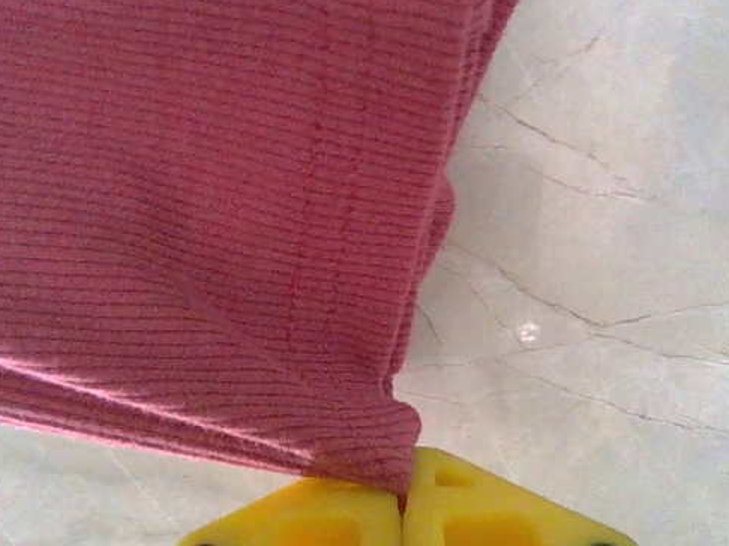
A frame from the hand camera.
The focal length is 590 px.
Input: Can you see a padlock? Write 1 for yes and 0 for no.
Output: 0
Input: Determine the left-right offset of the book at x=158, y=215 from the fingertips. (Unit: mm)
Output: No book in view
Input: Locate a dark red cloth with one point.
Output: x=176, y=153
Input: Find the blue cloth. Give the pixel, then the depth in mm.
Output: Not visible
